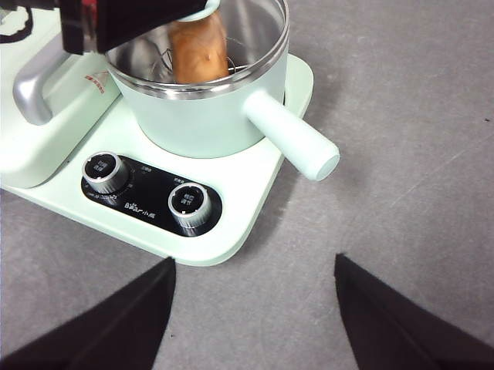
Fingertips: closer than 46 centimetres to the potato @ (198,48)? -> yes
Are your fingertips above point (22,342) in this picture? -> yes
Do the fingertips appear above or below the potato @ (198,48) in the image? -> below
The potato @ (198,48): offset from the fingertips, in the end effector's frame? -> 4.4 centimetres to the left, then 7.3 centimetres up, then 19.7 centimetres forward
